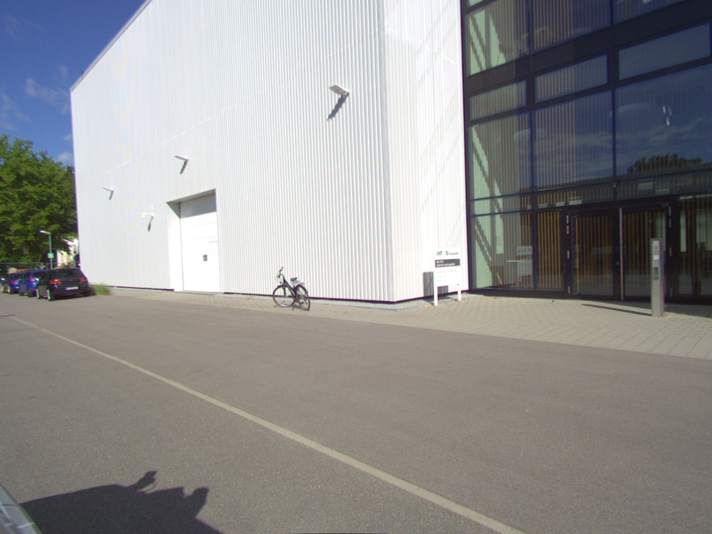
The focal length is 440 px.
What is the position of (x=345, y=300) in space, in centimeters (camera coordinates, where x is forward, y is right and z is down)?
(1330, -30, 98)

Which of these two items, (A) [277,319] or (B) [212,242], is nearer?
(A) [277,319]

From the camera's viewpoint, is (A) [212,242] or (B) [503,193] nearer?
(B) [503,193]

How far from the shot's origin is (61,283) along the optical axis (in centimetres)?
2058

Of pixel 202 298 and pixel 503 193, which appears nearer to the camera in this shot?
pixel 503 193

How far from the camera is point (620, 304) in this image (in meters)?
11.1

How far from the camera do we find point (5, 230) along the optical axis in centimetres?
4555

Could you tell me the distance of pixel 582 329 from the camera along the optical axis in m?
7.87

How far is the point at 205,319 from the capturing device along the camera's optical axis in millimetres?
11719

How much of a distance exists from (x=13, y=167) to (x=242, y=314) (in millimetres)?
43743

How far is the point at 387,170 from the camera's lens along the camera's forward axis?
11.8m

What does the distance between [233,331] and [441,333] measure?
4495 millimetres

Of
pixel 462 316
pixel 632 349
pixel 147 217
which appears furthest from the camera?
pixel 147 217

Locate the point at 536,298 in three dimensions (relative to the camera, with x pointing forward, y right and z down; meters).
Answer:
(12.98, 5.19, 0.89)

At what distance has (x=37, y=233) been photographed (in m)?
43.4

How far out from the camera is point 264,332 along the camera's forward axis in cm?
917

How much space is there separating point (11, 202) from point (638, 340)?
172 ft

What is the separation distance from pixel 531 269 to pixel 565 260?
3.03ft

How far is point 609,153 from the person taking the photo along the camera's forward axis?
11590mm

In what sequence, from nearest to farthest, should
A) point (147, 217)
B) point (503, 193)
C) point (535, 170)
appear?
point (535, 170), point (503, 193), point (147, 217)

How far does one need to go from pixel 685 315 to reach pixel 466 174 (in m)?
7.36

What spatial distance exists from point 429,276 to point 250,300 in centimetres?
661

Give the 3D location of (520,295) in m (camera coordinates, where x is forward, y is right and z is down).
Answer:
(13.52, 4.94, 0.84)
